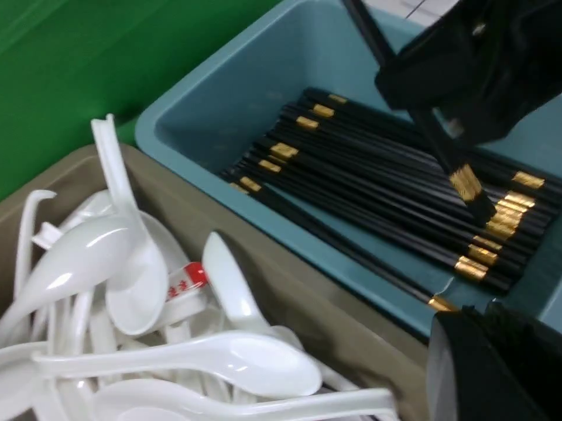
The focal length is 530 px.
0.7 m — is the spot at (x=133, y=76) closer than that to the camera? Answer yes or no.
Answer:
yes
0.8 m — is the spot at (x=466, y=286) closer than that to the camera? Answer yes or no.
Answer:
yes
0.5 m — is the spot at (x=463, y=55) closer than that to the camera? Answer yes or no.
Answer:
yes
0.5 m — is the spot at (x=254, y=224) closer than that to the camera? Answer yes or no.
Answer:
yes
0.6 m — is the spot at (x=267, y=217) closer than that to the camera? Answer yes or no.
Answer:
yes
